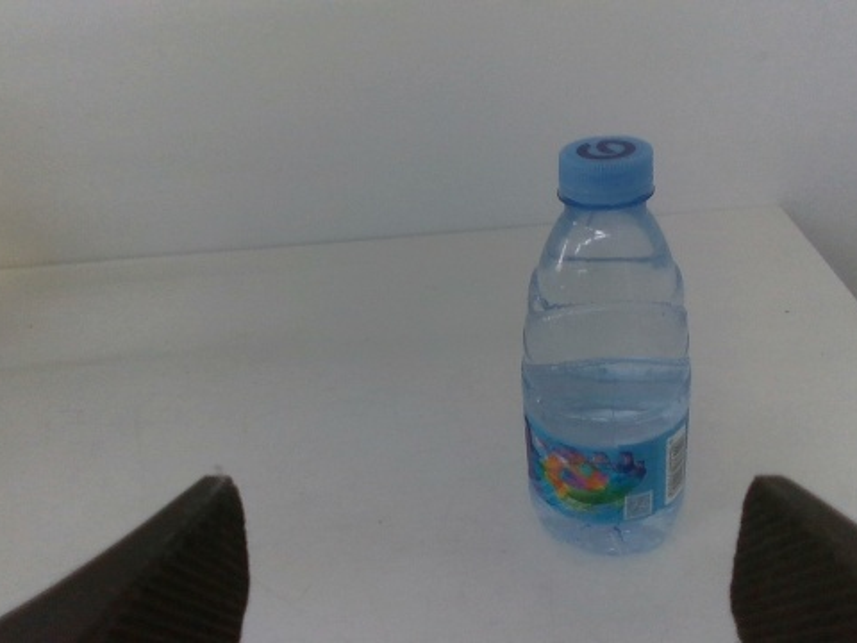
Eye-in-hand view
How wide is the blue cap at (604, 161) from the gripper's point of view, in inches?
~1.1 inches.
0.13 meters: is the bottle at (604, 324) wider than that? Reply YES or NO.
NO.
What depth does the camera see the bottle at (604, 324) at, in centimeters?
~27.9 centimeters.
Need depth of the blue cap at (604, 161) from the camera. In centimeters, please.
~25.2 centimeters.
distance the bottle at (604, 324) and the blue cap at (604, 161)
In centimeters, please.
~5.8 centimeters.
